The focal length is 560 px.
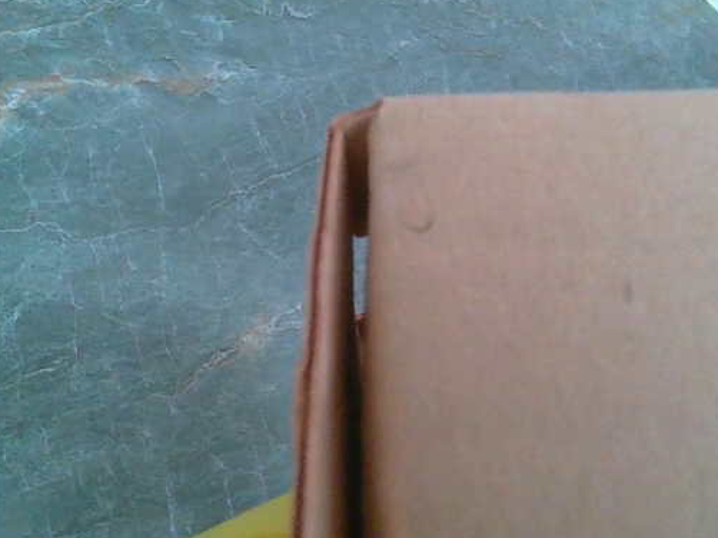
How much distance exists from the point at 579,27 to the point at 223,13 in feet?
0.888

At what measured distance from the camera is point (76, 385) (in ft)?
0.595

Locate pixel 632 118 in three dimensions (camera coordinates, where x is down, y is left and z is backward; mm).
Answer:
(-16, -30, -61)

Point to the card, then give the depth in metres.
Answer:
(585, 365), 0.052 metres

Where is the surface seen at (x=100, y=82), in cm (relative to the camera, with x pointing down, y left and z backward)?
(-6.4, 8.9, -19.5)

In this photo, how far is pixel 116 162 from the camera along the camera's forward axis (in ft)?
0.640

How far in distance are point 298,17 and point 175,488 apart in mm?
197

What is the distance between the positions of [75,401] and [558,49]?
1.136 feet

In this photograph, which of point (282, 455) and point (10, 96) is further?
point (282, 455)

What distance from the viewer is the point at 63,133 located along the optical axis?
0.186 metres

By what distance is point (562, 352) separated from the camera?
0.053m

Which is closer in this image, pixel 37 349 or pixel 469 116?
pixel 469 116

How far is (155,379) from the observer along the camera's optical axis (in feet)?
0.645

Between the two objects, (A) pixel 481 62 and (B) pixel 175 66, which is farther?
(A) pixel 481 62

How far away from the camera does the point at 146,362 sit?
19.5 centimetres

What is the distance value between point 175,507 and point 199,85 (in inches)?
6.12

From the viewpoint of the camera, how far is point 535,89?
1.146 feet

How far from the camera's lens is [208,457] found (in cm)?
20.5
